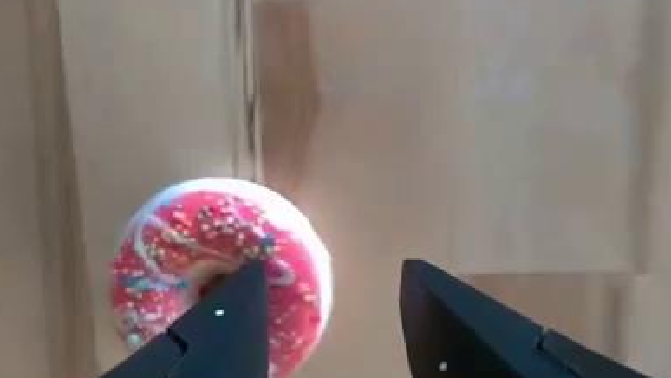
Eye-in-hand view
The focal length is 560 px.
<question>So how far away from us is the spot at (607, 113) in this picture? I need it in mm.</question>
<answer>The spot at (607, 113) sits about 122 millimeters away.</answer>
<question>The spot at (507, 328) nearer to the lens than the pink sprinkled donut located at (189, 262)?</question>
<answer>yes</answer>
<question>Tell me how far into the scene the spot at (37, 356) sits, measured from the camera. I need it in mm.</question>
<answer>About 132 millimeters.</answer>
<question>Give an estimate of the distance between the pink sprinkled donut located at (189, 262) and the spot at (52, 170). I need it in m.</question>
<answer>Roughly 0.044 meters in a straight line.</answer>
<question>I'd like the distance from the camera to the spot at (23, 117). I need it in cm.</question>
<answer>Estimated at 12.0 centimeters.</answer>
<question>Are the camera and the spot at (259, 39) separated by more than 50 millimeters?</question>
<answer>yes</answer>
